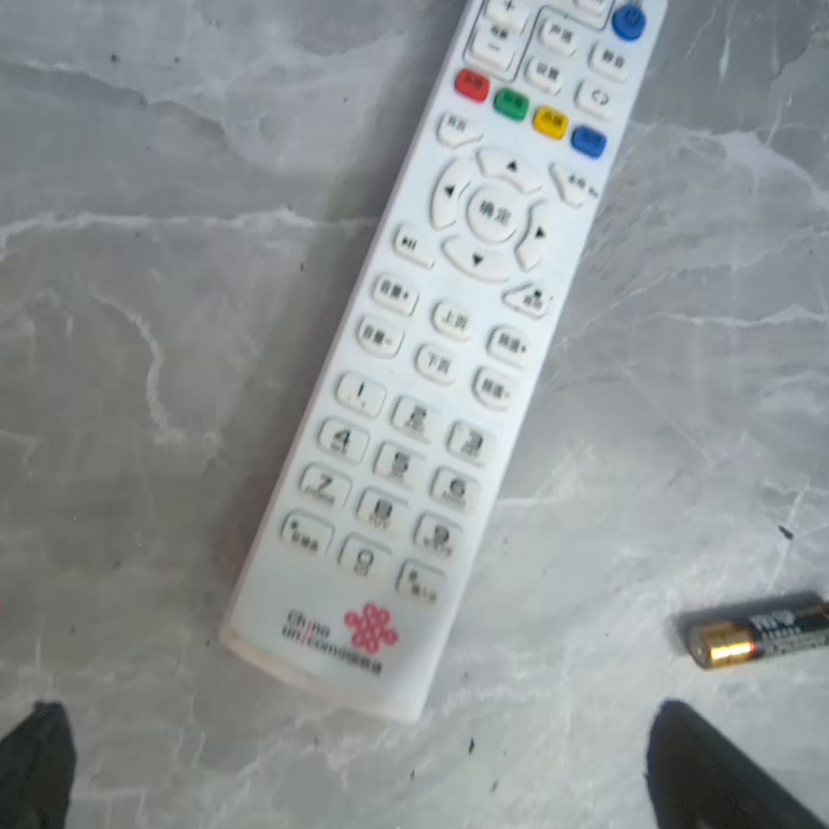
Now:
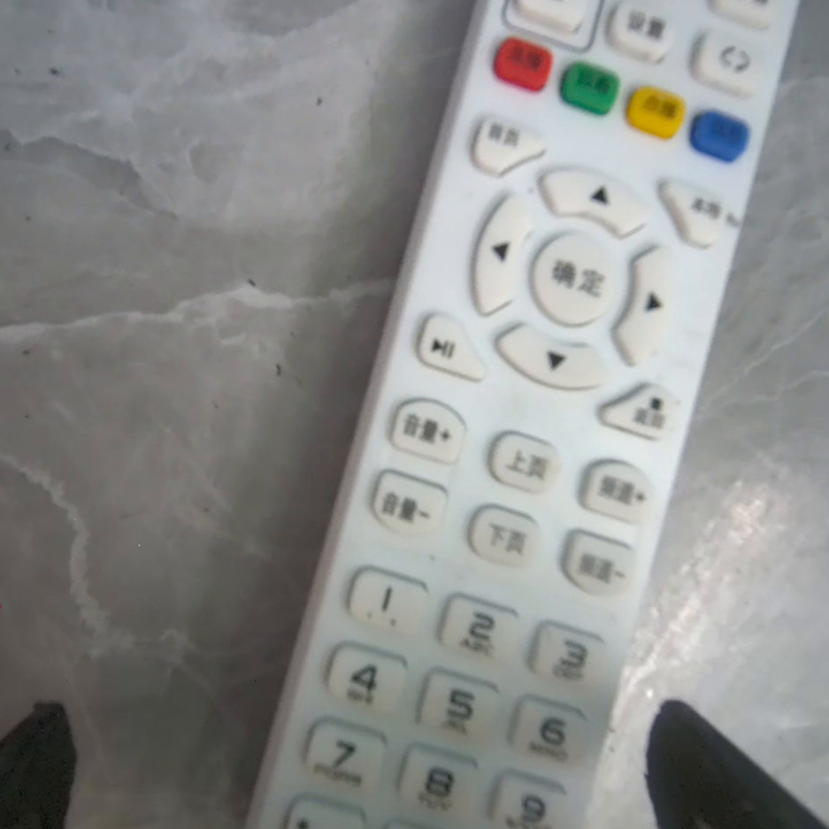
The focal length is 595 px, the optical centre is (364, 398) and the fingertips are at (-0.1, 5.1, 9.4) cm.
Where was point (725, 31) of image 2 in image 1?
[595, 80]
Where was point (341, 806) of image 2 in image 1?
[319, 519]
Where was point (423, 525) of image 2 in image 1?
[387, 348]
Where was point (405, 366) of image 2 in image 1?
[384, 253]
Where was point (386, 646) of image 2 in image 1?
[357, 421]
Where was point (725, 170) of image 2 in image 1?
[591, 161]
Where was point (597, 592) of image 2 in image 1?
[492, 407]
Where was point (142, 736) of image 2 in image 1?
[182, 503]
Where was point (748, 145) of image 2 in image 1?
[606, 149]
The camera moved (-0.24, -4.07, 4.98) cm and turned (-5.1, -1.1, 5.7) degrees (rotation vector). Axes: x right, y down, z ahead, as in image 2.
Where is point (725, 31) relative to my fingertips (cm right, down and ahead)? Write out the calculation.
Match in image 1: (595, 80)
Lens distortion: small
Corrected for the turn = (595, 80) rotated by (5.1, 1.1, -5.7) degrees = (584, -18)
Parallax in x = 584 - 725 = -141 px
Pixels from centre = 584 - 364 = 220 px
Depth = (focal length * move right - pixels from centre * move ahead) / parallax = (595 * (-0.24) - 220 * 4.98) / (-141) = (-142.8 - 1095.6) / (-141) = -1238.4 / (-141) = 8.8 cm
Right of the camera ≈ 5.3 cm
Down from the camera ≈ -5.1 cm
From the fingertips = (right, down, depth) - fingertips = (5.3, -5.1, 8.8) - (-0.1, 5.1, 9.4) = (5.4, -10.2, -0.6) cm
If I closed now, would that point be between the fingertips? no
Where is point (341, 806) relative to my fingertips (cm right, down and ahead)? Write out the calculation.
Match in image 1: (319, 519)
Lens distortion: small
Corrected for the turn = (319, 519) rotated by (5.1, 1.1, -5.7) degrees = (340, 468)
Parallax in y = 468 - 806 = -338 px
Pixels from centre = 468 - 398 = 70 px
Depth = (focal length * move down - pixels from centre * move ahead) / parallax = (595 * (-4.07) - 70 * 4.98) / (-338) = (-2421.65 - 348.6) / (-338) = -2770.25 / (-338) = 8.2 cm
Right of the camera ≈ -0.3 cm
Down from the camera ≈ 5.3 cm
From the fingertips = (right, down, depth) - fingertips = (-0.3, 5.3, 8.2) - (-0.1, 5.1, 9.4) = (-0.2, 0.2, -1.2) cm
If I closed now, would that point be between the fingertips? yes
